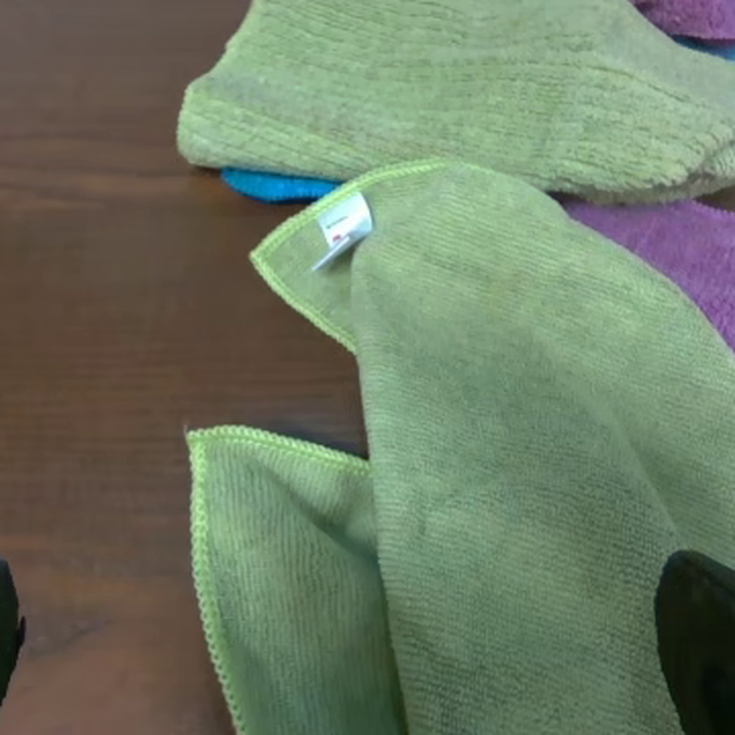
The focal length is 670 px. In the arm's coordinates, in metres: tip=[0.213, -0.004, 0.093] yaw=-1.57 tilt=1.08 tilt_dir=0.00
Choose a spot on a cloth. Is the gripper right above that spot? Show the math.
Cloth: pixel (540, 88)
Spot straight below the gripper: (325, 722)
Error right in the image ≈ 0.081 m
Error up in the image ≈ 0.211 m
Image right, in the arm's axes = (cos(yaw), sin(yaw)) = (cos(-1.57), sin(-1.57)) = (0.001, -1.000)
Image up, in the arm's axes = (-sin(yaw), cos(yaw)) = (1.000, 0.001)
Move = error right × image right + error up × image up = 0.081 × (0.001, -1.000) + 0.211 × (1.000, 0.001) = (0.211, -0.081) m
New position = tip + move = (0.213, -0.004) + (0.211, -0.081) = (0.424, -0.085) m
Distance to move = √(0.211² + (-0.081)²) = 0.226 m
Lined up (within 0.02 m)? 0.226 ≥ 0.02, so no
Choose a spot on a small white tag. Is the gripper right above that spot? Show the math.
Small white tag: pixel (348, 221)
Spot straight below the gripper: (325, 722)
Error right in the image ≈ 0.007 m
Error up in the image ≈ 0.168 m
Image right, in the arm's axes = (cos(yaw), sin(yaw)) = (cos(-1.57), sin(-1.57)) = (0.001, -1.000)
Image up, in the arm's axes = (-sin(yaw), cos(yaw)) = (1.000, 0.001)
Move = error right × image right + error up × image up = 0.007 × (0.001, -1.000) + 0.168 × (1.000, 0.001) = (0.168, -0.007) m
New position = tip + move = (0.213, -0.004) + (0.168, -0.007) = (0.381, -0.011) m
Distance to move = √(0.168² + (-0.007)²) = 0.168 m
Lined up (within 0.02 m)? 0.168 ≥ 0.02, so no
